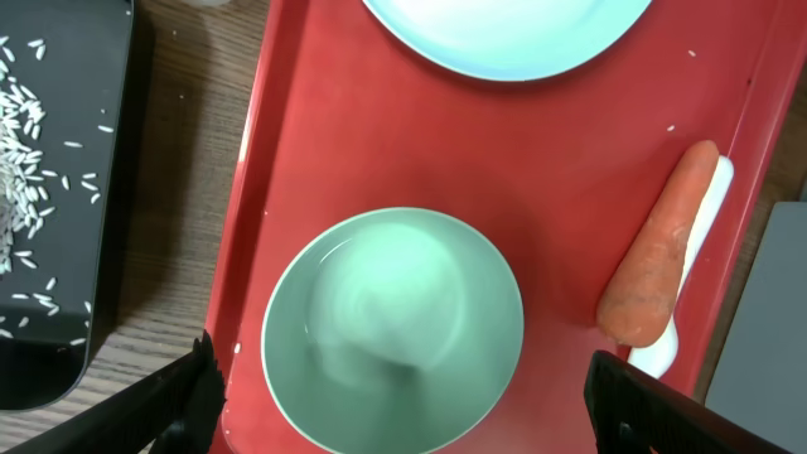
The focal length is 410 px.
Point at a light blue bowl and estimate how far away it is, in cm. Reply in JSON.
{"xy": [391, 342], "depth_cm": 23.1}
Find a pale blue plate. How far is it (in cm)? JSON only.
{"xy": [499, 39], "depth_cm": 21.7}
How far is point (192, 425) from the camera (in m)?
0.084
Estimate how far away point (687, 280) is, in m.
0.268
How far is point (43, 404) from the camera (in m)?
0.160
